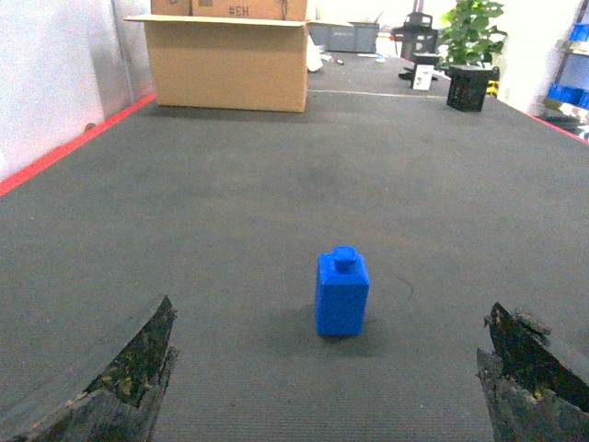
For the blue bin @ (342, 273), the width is 5.0 cm.
